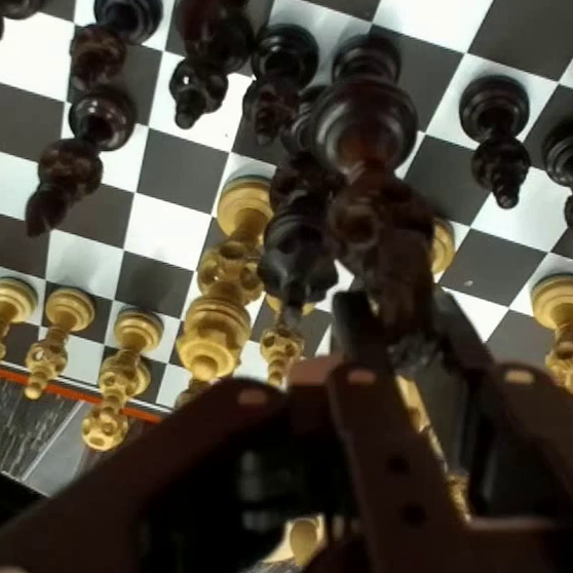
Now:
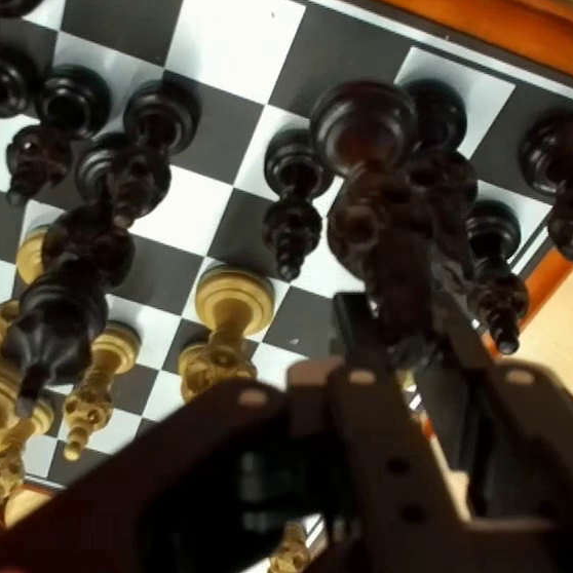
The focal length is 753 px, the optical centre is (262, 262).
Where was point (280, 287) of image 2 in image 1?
[460, 230]
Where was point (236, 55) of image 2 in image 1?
[440, 7]
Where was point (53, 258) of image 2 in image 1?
[285, 195]
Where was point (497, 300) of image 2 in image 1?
out of view
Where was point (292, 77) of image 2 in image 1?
[493, 25]
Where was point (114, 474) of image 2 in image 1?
on the gripper
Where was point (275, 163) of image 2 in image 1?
[471, 110]
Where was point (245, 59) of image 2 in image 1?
[449, 10]
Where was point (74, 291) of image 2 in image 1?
[316, 221]
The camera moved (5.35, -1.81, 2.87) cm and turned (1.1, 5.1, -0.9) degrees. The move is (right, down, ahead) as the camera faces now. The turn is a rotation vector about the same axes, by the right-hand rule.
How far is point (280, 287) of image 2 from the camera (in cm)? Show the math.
Match in image 1: (460, 230)
Lens distortion: small
Corrected for the turn = (460, 230) rotated by (-1.1, -5.1, 0.9) degrees = (390, 247)
Parallax in x = 390 - 280 = 110 px
Pixels from centre = 390 - 262 = 128 px
Depth = (focal length * move right - pixels from centre * move ahead) / parallax = (753 * 5.35 - 128 * 2.87) / 110 = (4028.55 - 367.36) / 110 = 3661.19 / 110 = 33.3 cm
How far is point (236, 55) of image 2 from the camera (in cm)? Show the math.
Match in image 1: (440, 7)
Lens distortion: small
Corrected for the turn = (440, 7) rotated by (-1.1, -5.1, 0.9) degrees = (373, 29)
Parallax in x = 373 - 236 = 137 px
Pixels from centre = 373 - 262 = 111 px
Depth = (focal length * move right - pixels from centre * move ahead) / parallax = (753 * 5.35 - 111 * 2.87) / 137 = (4028.55 - 318.57) / 137 = 3709.98 / 137 = 27.1 cm
